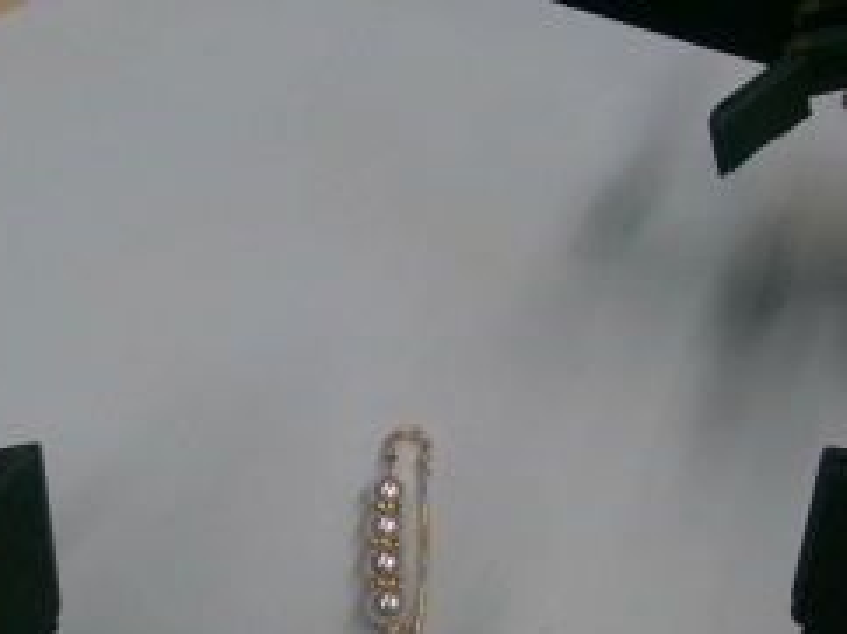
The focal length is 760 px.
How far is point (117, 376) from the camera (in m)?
0.26
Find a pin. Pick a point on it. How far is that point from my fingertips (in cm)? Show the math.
Where the fingertips would meet: pixel (426, 464), depth ~ 11.2 cm
Pin: pixel (386, 523), depth ~ 23.4 cm
Forward = object depth - fingertip depth = 23.4 - 11.2 = 12.2 cm
Right of the fingertips ~ 0.0 cm
Down from the fingertips ~ 2.6 cm
Distance = sqrt(forward**2 + right**2 + down**2) = sqrt(12.2**2 + 0.0**2 + 2.6**2) = 12.5 cm
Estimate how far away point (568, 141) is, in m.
0.38
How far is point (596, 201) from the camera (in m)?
0.35
